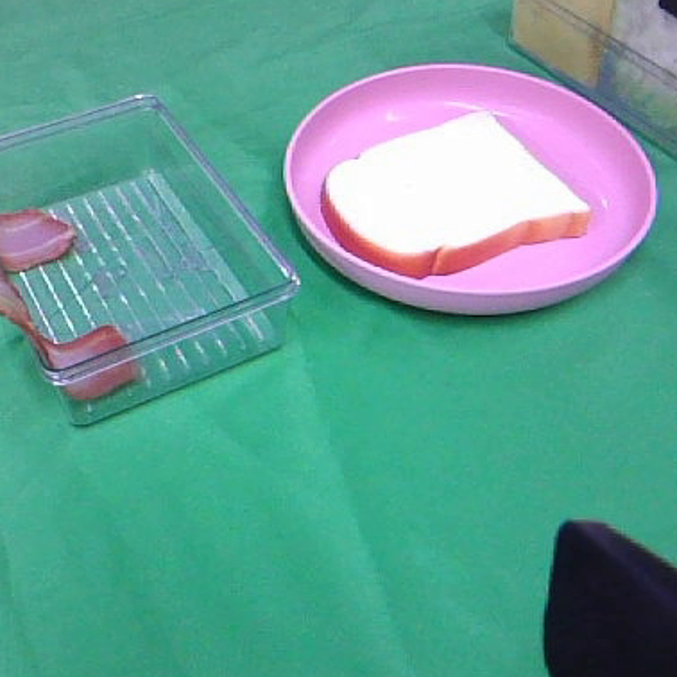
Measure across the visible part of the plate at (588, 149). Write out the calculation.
Real size ≈ 20.7 cm
Opposite edges: (287, 189), (656, 189)
Apparent size = 656 - 287 = 369 px
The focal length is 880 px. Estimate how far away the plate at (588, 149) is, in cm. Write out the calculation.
Depth = focal length * real size / apparent size = 880 * 20.7 / 369 = 49.4 cm
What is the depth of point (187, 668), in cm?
36.1
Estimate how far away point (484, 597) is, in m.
0.378
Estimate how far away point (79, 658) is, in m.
0.365
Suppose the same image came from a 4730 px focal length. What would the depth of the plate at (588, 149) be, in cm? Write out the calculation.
Depth = focal length * real size / apparent size = 4730 * 20.7 / 369 = 265.3 cm
